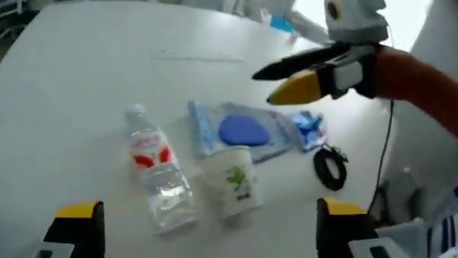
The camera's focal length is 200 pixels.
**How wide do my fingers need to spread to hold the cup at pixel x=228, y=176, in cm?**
6.4 cm wide.

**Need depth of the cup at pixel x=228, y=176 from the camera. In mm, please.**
It's roughly 224 mm from the lens.

